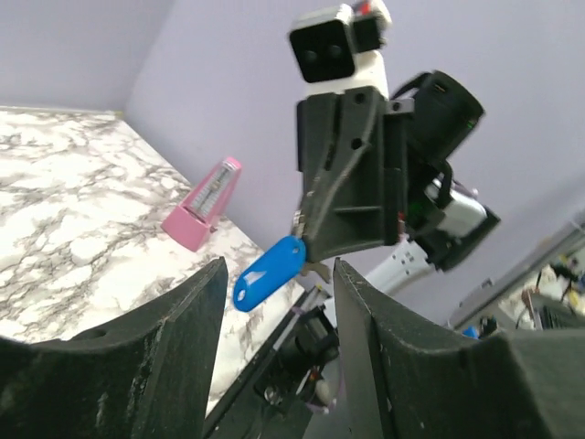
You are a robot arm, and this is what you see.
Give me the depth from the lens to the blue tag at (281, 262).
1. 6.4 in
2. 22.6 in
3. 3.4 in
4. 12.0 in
1.

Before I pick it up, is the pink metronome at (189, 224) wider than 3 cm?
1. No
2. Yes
2.

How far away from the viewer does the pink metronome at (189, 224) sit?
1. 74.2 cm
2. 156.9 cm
1.

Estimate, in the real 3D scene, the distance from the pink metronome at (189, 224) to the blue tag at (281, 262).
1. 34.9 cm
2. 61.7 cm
2.

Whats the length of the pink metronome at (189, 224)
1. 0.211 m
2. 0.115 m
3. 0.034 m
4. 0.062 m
1.

